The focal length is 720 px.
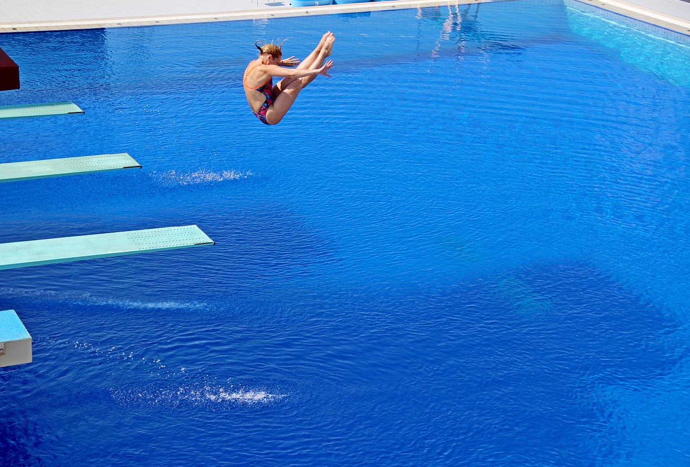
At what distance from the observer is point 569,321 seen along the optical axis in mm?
7532

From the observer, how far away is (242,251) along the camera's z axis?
8.45 metres

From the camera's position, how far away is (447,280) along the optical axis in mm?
8125

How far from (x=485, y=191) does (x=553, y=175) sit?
125cm

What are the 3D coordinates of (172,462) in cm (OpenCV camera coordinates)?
(-138, 183, 574)

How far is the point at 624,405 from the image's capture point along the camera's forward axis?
6500 mm

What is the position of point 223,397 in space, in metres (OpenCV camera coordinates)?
(-1.07, 1.45, 6.37)

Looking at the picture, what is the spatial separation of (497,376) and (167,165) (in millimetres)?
5962

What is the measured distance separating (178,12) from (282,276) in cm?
1170

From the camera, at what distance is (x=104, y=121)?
11.8 meters

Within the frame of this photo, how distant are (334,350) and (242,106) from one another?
684cm

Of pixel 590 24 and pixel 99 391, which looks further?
pixel 590 24

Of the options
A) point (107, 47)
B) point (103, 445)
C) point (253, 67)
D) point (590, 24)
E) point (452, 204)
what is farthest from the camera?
point (590, 24)

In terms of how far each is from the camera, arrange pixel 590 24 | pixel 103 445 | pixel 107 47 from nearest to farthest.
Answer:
pixel 103 445 → pixel 107 47 → pixel 590 24

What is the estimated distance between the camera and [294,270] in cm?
816

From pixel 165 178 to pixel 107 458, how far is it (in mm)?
5109

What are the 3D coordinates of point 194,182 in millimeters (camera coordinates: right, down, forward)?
(-2105, -719, 10078)

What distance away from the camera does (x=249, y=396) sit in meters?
6.39

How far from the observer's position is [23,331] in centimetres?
555

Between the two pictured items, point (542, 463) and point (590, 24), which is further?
point (590, 24)

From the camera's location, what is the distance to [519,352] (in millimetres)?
7062

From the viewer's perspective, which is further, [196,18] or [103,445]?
[196,18]

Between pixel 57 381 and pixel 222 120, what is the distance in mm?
6500
